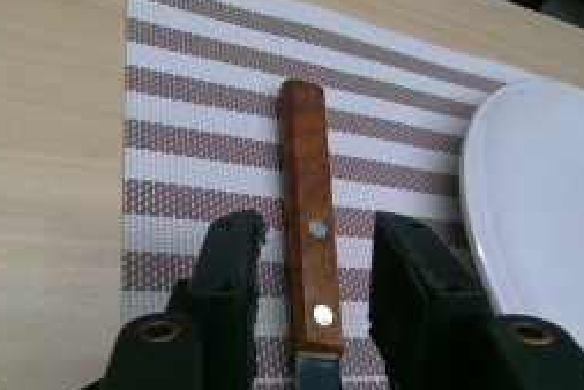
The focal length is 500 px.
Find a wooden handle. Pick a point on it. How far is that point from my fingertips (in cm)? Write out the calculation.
Where the fingertips would meet: pixel (317, 264), depth: about 11.4 cm
Wooden handle: pixel (310, 220), depth: about 14.4 cm
Ahead = object depth - fingertip depth = 14.4 - 11.4 = 3.0 cm
Right of the fingertips: about 0.1 cm
Down from the fingertips: about -1.1 cm
Total distance = sqrt(ahead^2 + right^2 + down^2) = sqrt(3.0^2 + 0.1^2 + (-1.1)^2) = 3.2 cm
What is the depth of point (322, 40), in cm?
21.2
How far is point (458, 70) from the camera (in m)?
0.24
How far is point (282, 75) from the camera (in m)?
0.19
